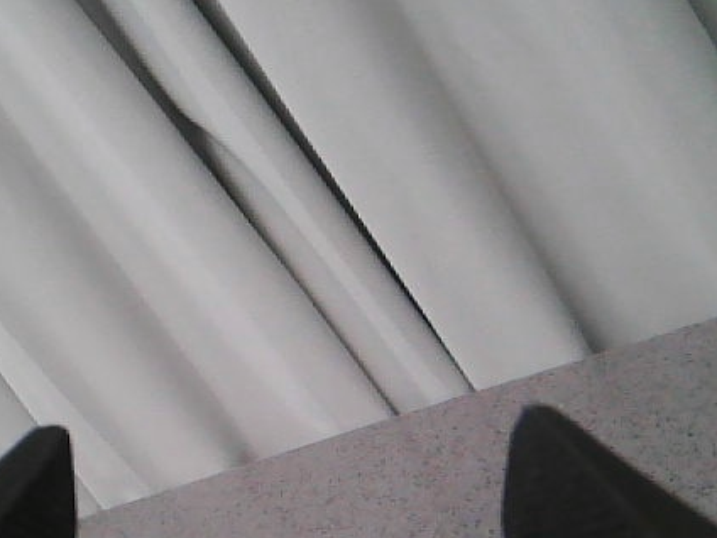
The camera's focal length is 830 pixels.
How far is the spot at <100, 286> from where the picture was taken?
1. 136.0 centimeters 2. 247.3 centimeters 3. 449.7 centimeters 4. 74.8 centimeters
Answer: 4.
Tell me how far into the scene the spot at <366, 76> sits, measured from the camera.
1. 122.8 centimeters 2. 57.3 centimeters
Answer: 2.
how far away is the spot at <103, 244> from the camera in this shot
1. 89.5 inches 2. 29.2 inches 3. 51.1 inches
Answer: 2.
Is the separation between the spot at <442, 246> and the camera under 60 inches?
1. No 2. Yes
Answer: 2.
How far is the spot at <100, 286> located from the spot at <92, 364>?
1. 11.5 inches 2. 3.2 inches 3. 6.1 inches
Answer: 2.
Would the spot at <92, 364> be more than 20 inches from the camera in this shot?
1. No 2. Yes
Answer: 2.
